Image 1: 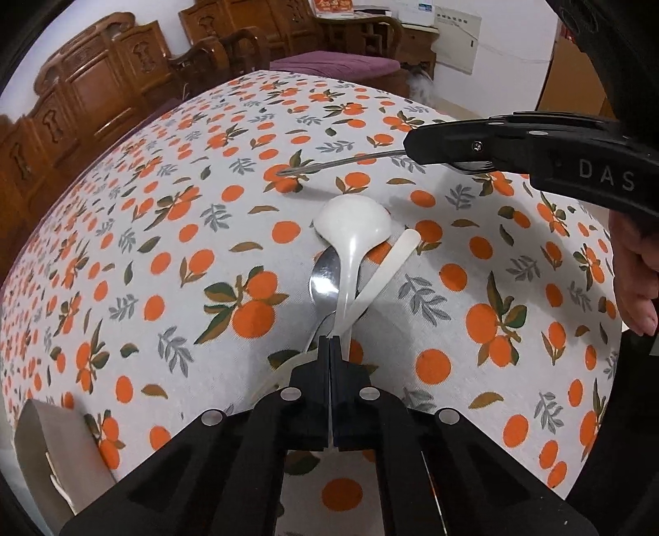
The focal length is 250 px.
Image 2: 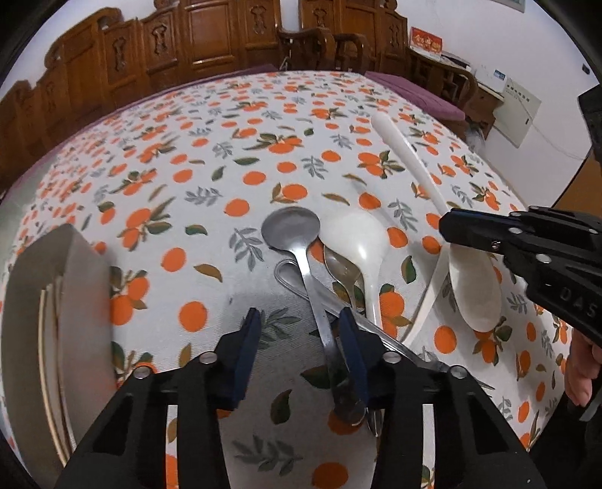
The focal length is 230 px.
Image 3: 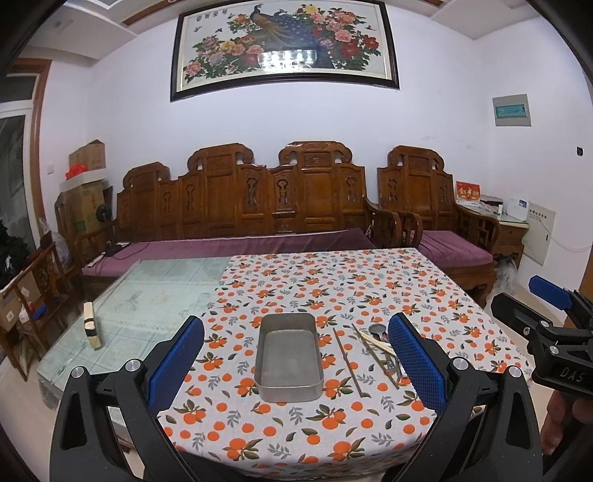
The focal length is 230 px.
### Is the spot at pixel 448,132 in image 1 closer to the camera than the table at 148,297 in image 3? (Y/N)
Y

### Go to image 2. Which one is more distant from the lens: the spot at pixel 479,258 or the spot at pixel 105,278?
the spot at pixel 105,278

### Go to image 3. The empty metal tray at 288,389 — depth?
13.1 in

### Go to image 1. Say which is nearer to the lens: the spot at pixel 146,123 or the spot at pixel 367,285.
the spot at pixel 367,285

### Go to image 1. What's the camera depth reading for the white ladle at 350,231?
6.4 in

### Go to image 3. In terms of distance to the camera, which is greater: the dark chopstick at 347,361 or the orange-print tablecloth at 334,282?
the orange-print tablecloth

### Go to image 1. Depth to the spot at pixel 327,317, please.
5.8 in

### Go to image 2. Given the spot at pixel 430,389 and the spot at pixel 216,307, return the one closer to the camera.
the spot at pixel 430,389

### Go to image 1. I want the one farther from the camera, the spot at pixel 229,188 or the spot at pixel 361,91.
the spot at pixel 361,91

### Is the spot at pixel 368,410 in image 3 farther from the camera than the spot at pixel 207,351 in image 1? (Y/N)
Y

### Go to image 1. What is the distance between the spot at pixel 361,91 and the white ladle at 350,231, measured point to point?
12.2 in

